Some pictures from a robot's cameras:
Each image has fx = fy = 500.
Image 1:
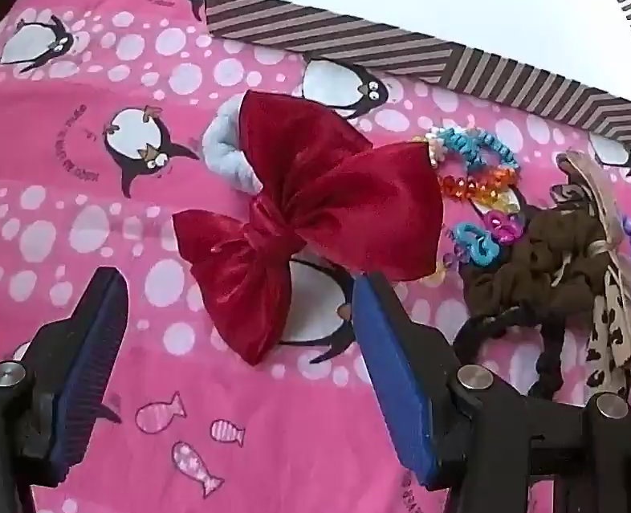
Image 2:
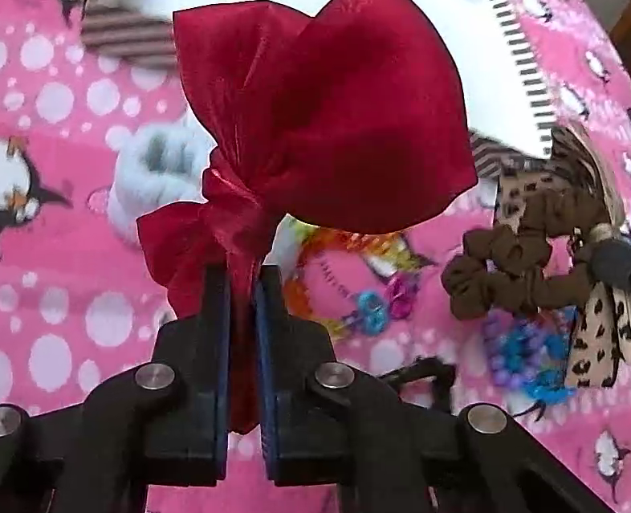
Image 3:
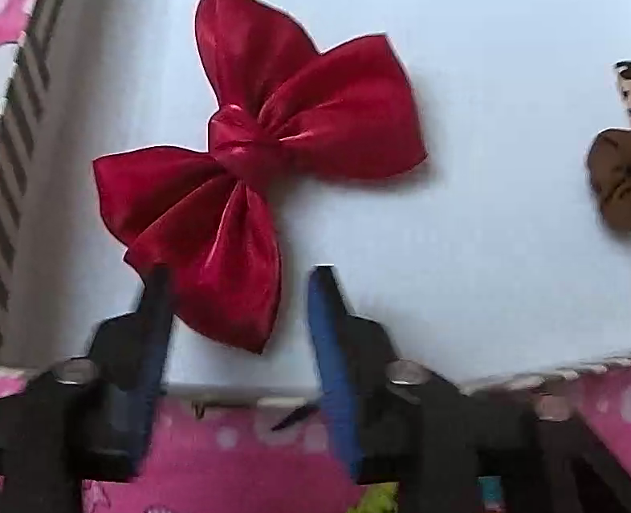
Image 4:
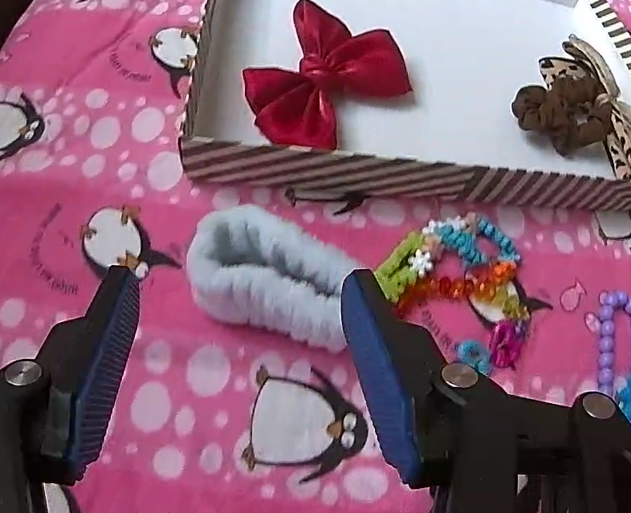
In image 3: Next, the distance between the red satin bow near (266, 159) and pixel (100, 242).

2.3 inches

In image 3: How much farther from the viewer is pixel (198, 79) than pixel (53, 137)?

0.9 inches

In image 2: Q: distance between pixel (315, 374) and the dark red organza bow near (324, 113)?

1.9 inches

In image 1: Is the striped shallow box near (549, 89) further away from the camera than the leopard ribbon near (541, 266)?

Yes

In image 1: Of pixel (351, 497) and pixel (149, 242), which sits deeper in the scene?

Pixel (149, 242)

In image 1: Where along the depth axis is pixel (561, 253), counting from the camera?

8.8 inches

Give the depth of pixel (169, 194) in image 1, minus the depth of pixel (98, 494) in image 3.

3.8 inches

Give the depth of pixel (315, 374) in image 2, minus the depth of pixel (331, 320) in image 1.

-5.1 inches

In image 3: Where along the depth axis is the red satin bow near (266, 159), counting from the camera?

5.5 inches

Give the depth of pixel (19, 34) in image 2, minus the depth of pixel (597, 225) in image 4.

-2.8 inches

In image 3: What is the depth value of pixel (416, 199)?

6.4 inches

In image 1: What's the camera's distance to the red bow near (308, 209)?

6.8 inches

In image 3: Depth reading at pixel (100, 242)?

5.6 inches

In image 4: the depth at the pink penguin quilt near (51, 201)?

9.1 inches

